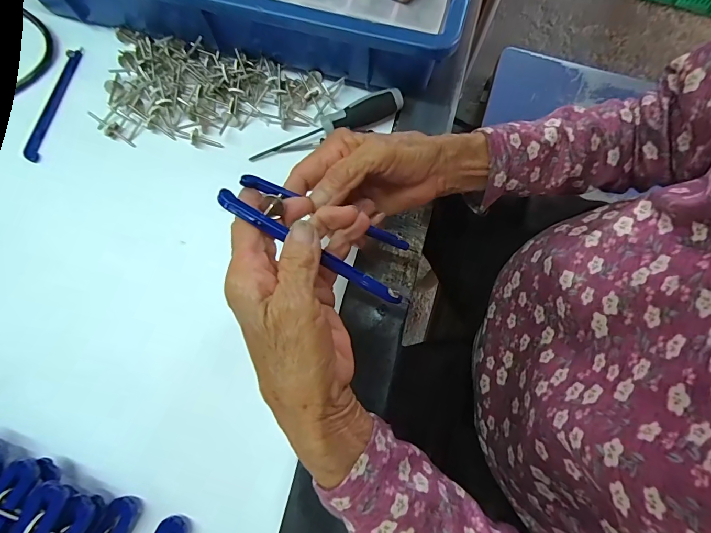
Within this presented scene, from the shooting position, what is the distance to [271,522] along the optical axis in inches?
11.57

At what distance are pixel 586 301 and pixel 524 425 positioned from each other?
92mm

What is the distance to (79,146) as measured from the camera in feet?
1.141

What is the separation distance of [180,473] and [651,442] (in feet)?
1.001

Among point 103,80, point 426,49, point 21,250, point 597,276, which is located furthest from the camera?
point 103,80

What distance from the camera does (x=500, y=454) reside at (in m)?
0.284

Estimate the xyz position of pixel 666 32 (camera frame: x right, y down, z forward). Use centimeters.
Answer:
(106.2, -80.1, 127.8)

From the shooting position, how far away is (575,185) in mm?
314

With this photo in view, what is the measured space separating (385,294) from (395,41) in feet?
0.660

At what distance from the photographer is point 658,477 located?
156 millimetres

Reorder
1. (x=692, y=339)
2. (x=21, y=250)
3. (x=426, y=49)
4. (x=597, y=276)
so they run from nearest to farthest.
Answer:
(x=692, y=339)
(x=597, y=276)
(x=426, y=49)
(x=21, y=250)

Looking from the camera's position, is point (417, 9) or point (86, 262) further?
point (417, 9)

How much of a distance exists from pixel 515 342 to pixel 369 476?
0.565 ft

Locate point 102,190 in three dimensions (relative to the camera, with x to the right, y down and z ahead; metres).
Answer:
(-0.235, -0.070, 0.348)

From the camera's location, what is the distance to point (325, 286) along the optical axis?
0.216 metres

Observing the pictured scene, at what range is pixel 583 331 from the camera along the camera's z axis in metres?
0.242

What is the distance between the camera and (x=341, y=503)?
0.581 ft

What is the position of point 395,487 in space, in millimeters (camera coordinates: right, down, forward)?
(20, 110, 186)

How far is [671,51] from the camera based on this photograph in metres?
1.235

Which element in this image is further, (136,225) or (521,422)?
(136,225)

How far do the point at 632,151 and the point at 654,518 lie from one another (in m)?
0.254

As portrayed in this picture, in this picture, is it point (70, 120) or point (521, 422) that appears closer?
point (521, 422)

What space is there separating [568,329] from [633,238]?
7.0 centimetres
